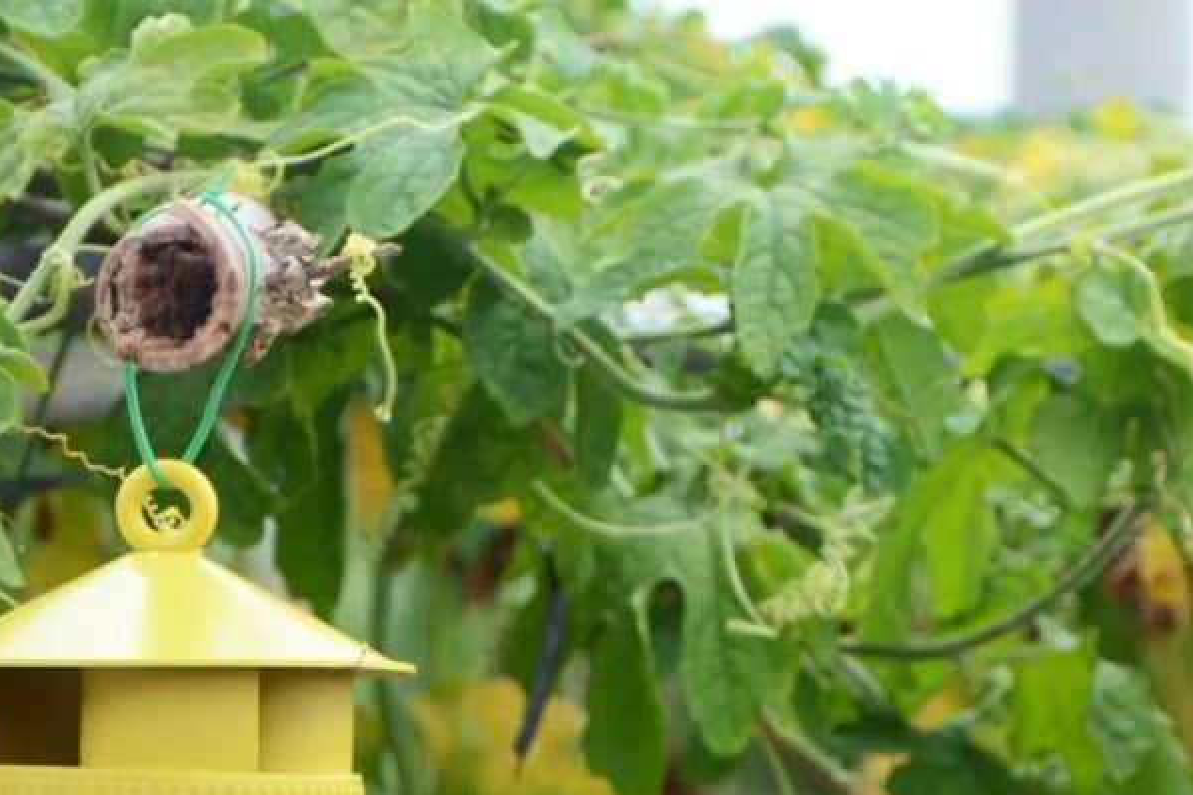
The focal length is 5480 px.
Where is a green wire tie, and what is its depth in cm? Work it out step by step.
Position in the image: (229, 357)
Opposite edges: (165, 485), (233, 165)
Apparent size = √((233 − 165)² + (485 − 165)²) = 327 px
Real size ≈ 6.6 cm
Distance from the camera = focal length × real size ÷ apparent size = 5480 × 6.6 ÷ 327 = 110.6 cm
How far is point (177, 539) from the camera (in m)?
1.096
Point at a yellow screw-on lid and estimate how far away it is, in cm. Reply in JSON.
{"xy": [161, 713], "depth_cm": 107.7}
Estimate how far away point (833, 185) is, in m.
1.269
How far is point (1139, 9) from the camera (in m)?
2.202
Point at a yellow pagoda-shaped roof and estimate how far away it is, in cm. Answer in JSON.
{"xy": [161, 617], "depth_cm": 107.9}
